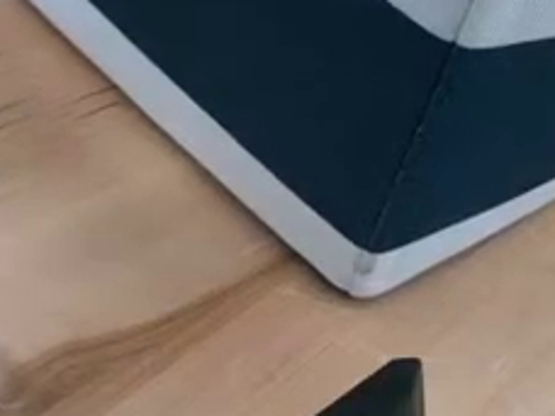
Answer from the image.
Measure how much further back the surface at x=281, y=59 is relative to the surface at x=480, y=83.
0.030 m
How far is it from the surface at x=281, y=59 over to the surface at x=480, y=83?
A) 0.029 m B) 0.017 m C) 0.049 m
C
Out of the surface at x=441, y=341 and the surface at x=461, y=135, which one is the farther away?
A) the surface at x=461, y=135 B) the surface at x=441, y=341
B
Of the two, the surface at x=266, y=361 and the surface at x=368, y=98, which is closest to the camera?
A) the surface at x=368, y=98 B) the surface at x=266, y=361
A
